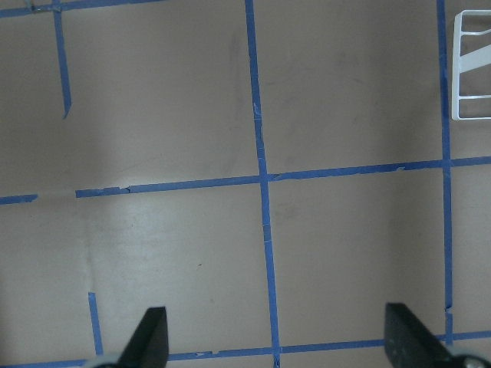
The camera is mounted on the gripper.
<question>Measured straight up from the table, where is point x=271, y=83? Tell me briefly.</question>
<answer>It's 0.0 cm up.</answer>
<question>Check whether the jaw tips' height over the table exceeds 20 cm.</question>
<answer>yep</answer>
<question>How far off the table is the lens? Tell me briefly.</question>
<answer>The camera is at 46.4 cm.</answer>
